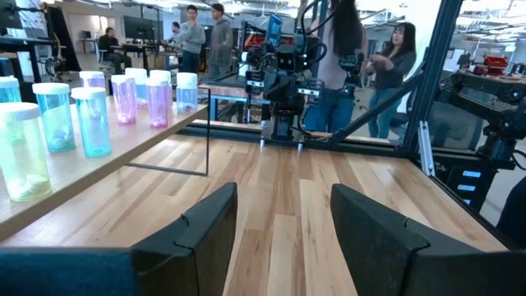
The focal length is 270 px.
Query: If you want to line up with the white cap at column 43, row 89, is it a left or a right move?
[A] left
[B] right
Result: [A] left
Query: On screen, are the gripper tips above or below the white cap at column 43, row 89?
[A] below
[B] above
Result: [A] below
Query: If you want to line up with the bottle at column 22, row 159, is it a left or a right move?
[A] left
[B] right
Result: [A] left
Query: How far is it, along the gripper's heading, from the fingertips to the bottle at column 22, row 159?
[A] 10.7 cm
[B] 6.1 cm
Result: [B] 6.1 cm
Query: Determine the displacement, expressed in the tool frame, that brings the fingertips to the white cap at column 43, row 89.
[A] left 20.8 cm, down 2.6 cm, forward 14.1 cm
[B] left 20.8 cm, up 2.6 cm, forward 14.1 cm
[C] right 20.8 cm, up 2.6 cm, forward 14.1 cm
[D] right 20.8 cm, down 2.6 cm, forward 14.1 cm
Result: [B] left 20.8 cm, up 2.6 cm, forward 14.1 cm
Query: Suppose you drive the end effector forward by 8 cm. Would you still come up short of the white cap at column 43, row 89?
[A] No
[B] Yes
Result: [B] Yes
